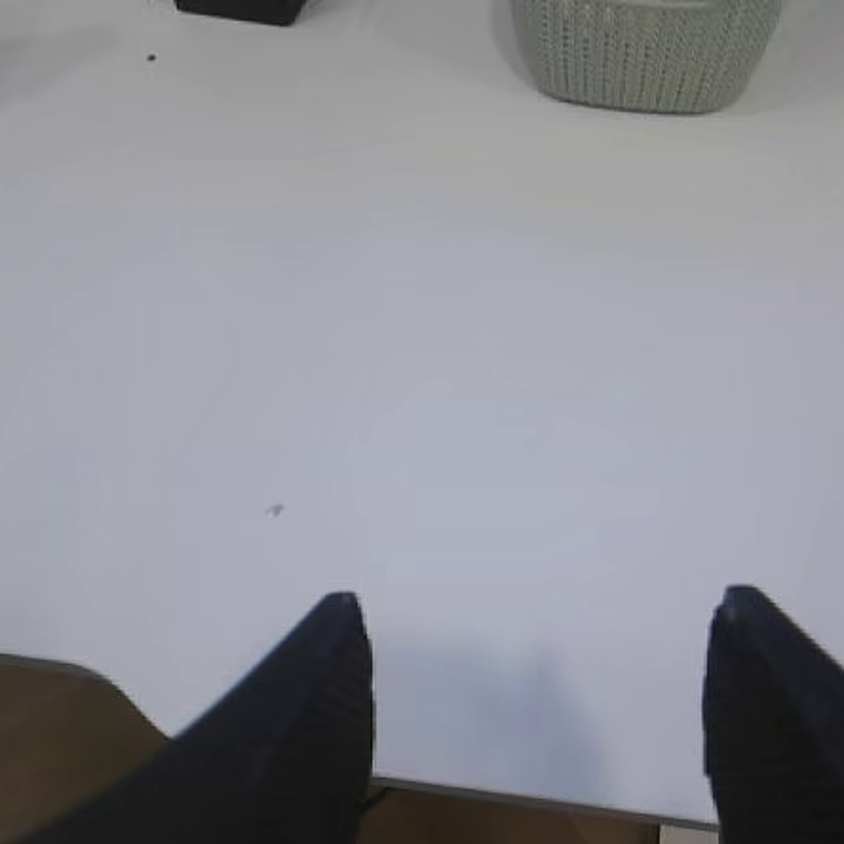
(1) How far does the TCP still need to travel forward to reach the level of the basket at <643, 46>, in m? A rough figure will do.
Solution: 0.41
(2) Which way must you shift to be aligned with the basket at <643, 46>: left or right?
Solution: right
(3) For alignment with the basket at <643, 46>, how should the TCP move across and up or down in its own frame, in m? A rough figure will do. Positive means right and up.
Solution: 0.06, 0.05
